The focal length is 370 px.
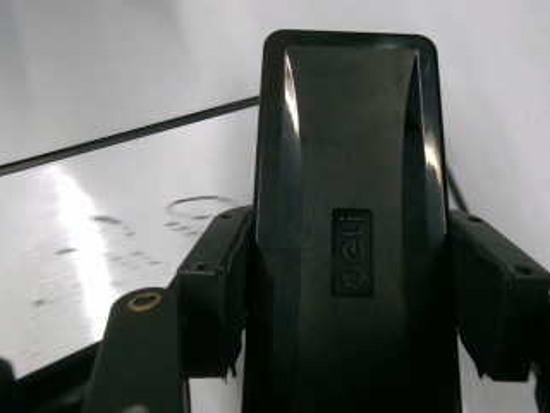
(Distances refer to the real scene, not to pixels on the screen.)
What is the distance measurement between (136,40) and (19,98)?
43 mm

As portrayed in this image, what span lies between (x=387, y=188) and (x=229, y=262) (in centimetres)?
3.7

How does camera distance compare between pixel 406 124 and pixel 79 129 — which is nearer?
pixel 406 124

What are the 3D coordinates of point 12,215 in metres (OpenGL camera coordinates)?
(-0.079, -0.003, -0.120)

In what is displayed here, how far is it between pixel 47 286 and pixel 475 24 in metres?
0.18

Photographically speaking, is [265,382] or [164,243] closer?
[265,382]

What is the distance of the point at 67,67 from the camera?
5.34 inches

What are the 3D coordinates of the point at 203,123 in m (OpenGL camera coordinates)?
(-0.024, 0.029, -0.130)

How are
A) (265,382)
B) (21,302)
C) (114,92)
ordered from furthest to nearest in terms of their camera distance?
(114,92), (21,302), (265,382)

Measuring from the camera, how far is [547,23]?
153 millimetres

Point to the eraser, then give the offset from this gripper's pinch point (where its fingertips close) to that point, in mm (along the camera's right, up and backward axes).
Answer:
(348, 171), offset (-2, 14, 30)

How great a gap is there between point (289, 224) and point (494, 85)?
119mm

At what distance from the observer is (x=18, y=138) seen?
0.422 feet

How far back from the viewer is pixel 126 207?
12.2 cm

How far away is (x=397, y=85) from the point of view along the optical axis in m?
0.09

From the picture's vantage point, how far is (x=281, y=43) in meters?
0.09

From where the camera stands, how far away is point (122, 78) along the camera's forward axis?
13.6cm

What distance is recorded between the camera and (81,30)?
0.14 meters
